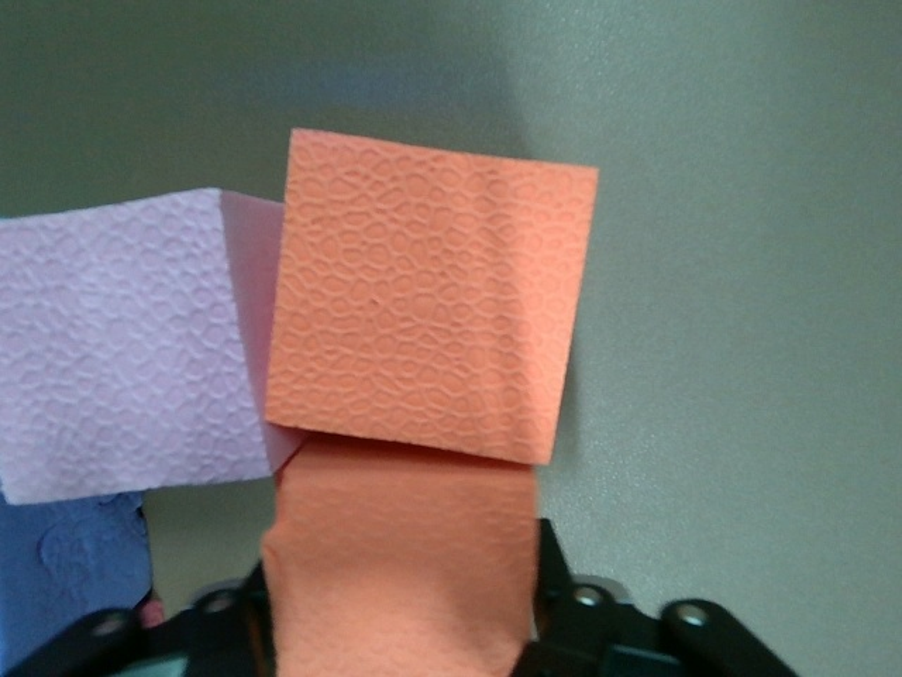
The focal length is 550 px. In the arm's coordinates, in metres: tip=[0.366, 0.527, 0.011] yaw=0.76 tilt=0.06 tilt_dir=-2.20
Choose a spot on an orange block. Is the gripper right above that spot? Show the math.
Orange block: pixel (402, 564)
Spot straight below the gripper: (418, 539)
Gap right in the picture ≈ 0.002 m
Gap up in the picture ≈ 0.018 m, after correcting for the viewing angle (in raw pixels, the point is below the landing spot)
Picture right, in the arm's axes = (cos(yaw), sin(yaw)) = (cos(0.76), sin(0.76)) = (0.725, 0.689)
Picture up, in the arm's axes = (-sin(yaw), cos(yaw)) = (-0.689, 0.725)
Move = gap right × picture right + gap up × picture up = 0.002 × (0.725, 0.689) + 0.018 × (-0.689, 0.725) = (-0.011, 0.014) m
Goal = tip + move = (0.366, 0.527) + (-0.011, 0.014) = (0.355, 0.541) m
Length of the move = √((-0.011)² + 0.014²) = 0.018 m
Lined up (within 0.02 m)? 0.018 < 0.02, so yes
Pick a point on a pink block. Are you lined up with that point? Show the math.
Pink block: pixel (127, 346)
Spot straight below the gripper: (418, 539)
Gap right in the picture ≈ -0.050 m
Gap up in the picture ≈ 0.066 m
Picture right, in the arm's axes = (cos(yaw), sin(yaw)) = (cos(0.76), sin(0.76)) = (0.725, 0.689)
Picture up, in the arm's axes = (-sin(yaw), cos(yaw)) = (-0.689, 0.725)
Move = gap right × picture right + gap up × picture up = -0.050 × (0.725, 0.689) + 0.066 × (-0.689, 0.725) = (-0.082, 0.013) m
Goal = tip + move = (0.366, 0.527) + (-0.082, 0.013) = (0.284, 0.540) m
Length of the move = √((-0.082)² + 0.013²) = 0.083 m
Lined up (within 0.02 m)? 0.083 ≥ 0.02, so no
